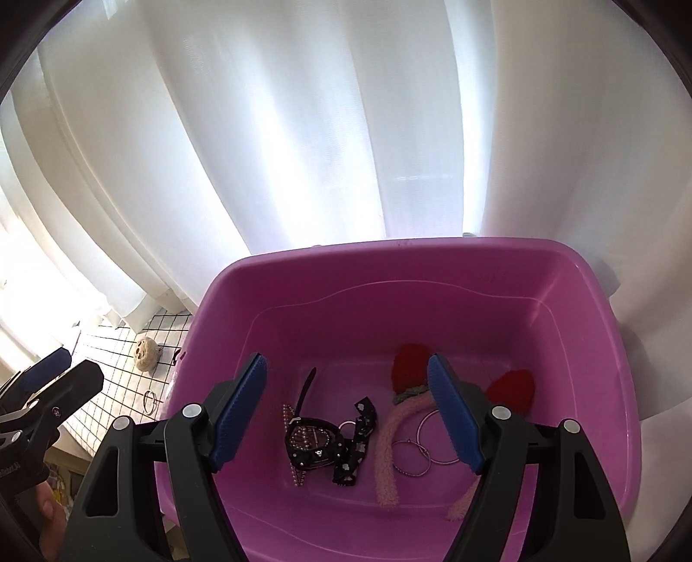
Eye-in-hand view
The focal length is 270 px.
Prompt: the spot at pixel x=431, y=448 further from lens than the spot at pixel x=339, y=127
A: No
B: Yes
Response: B

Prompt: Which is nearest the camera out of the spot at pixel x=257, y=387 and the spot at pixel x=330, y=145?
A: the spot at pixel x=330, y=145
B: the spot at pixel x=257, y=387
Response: B

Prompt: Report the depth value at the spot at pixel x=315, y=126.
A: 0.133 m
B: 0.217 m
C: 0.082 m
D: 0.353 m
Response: B

